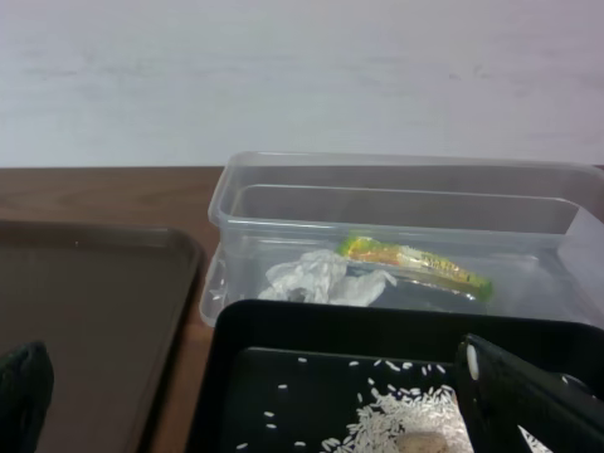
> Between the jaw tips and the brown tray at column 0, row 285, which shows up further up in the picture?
the brown tray at column 0, row 285
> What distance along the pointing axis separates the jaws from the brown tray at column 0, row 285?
247 millimetres
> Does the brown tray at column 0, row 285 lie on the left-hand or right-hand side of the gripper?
left
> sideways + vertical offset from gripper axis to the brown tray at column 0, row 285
left: 229 millimetres and down: 137 millimetres
